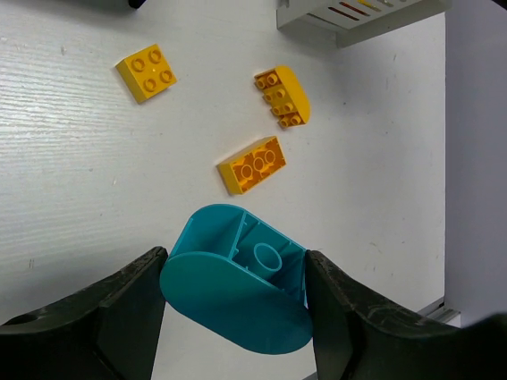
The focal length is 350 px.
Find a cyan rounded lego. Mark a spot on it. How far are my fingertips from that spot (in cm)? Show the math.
Where the fingertips would meet: at (237, 257), depth ≈ 14.9 cm
Cyan rounded lego: at (240, 286), depth ≈ 12.4 cm
Forward = object depth − fingertip depth = 12.4 − 14.9 = -2.5 cm
Right of the fingertips ≈ 0.2 cm
Down from the fingertips ≈ 0.8 cm
Total distance = √(forward² + right² + down²) = √((-2.5)² + 0.2² + 0.8²) = 2.6 cm
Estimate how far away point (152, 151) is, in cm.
29.2
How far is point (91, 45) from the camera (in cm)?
25.7
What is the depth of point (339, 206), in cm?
44.9
